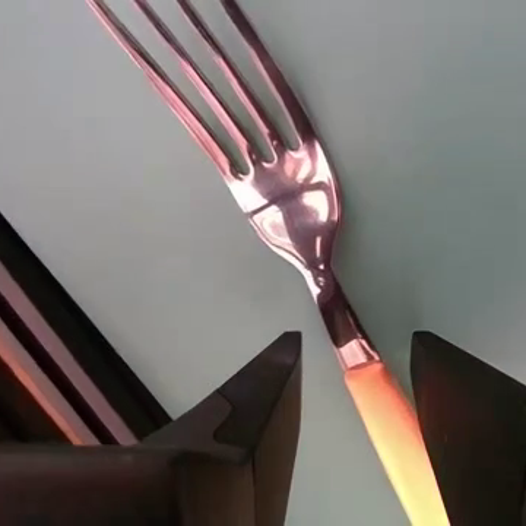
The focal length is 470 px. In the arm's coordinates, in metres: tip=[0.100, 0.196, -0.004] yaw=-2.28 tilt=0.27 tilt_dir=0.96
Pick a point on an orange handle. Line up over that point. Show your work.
Orange handle: at (387, 425)
Going straight down, the gripper lands at: (359, 338)
Gap right in the image ≈ 0.007 m
Gap up in the image ≈ -0.023 m
Image right, in the arm's axes = (cos(yaw), sin(yaw)) = (cos(-2.28), sin(-2.28)) = (-0.651, -0.759)
Image up, in the arm's axes = (-sin(yaw), cos(yaw)) = (0.759, -0.651)
Move = gap right × image right + gap up × image up = 0.007 × (-0.651, -0.759) + (-0.023) × (0.759, -0.651) = (-0.022, 0.010) m
New position = tip + move = (0.100, 0.196) + (-0.022, 0.010) = (0.078, 0.206) m
Distance to move = √((-0.022)² + 0.010²) = 0.024 m
Already lined up (within 0.02 m)? 0.024 ≥ 0.02, so no
